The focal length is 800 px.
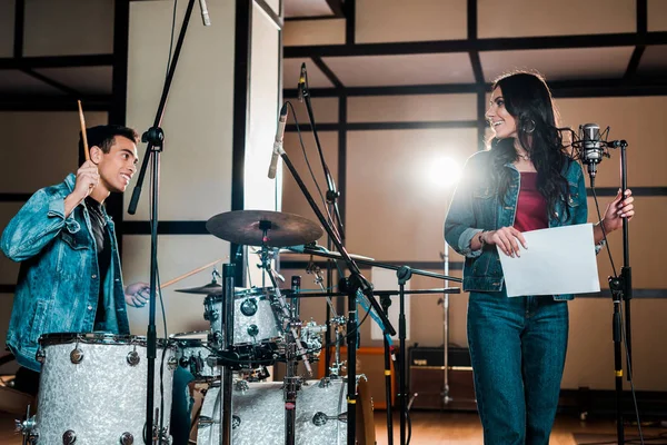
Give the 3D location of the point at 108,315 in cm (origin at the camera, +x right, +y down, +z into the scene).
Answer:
(-109, 45, 390)

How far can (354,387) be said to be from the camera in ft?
10.5

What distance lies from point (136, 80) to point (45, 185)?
4305 mm

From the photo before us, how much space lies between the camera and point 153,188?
2.92 meters

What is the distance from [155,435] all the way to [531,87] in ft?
6.42

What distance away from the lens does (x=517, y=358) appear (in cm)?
263

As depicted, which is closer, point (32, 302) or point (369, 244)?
point (32, 302)

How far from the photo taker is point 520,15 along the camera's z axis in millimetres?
7281

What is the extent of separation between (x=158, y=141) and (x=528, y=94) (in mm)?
1349

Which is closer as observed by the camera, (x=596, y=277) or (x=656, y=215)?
(x=596, y=277)

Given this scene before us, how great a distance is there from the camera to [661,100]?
8.20 metres

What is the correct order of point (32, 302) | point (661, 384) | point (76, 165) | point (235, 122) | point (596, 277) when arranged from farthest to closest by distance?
point (76, 165)
point (661, 384)
point (235, 122)
point (32, 302)
point (596, 277)

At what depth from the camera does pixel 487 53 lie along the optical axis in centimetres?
749

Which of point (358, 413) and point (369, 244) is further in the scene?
point (369, 244)

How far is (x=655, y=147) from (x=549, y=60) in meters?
1.55

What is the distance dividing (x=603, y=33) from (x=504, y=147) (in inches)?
192

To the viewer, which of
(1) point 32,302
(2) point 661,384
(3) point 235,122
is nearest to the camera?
(1) point 32,302

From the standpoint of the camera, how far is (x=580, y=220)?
2771mm

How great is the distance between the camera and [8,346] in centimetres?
356

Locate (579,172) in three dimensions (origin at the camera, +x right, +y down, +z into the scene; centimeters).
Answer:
(86, -17, 282)

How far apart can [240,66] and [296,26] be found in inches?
99.3

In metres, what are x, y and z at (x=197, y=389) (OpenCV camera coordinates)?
(-0.77, 0.95, 4.56)

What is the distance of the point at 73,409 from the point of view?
9.90ft
